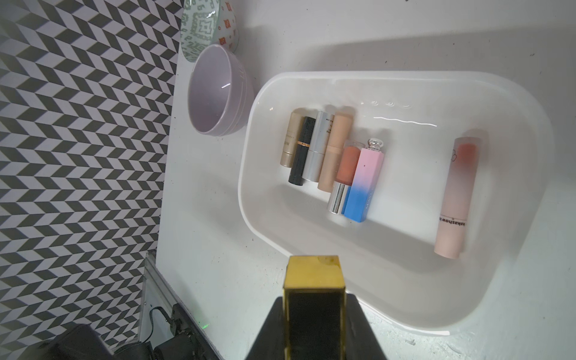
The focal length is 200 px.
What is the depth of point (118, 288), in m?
0.567
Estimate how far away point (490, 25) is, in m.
0.165
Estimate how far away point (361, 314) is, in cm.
7.0
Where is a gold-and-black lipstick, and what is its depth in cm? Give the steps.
Position in the image: (313, 280)
Edges: (283, 307), (346, 307)
Apparent size = 346 - 283 = 63 px
Real size ≈ 2.3 cm
Depth = focal length * real size / apparent size = 200 * 2.3 / 63 = 7.3 cm
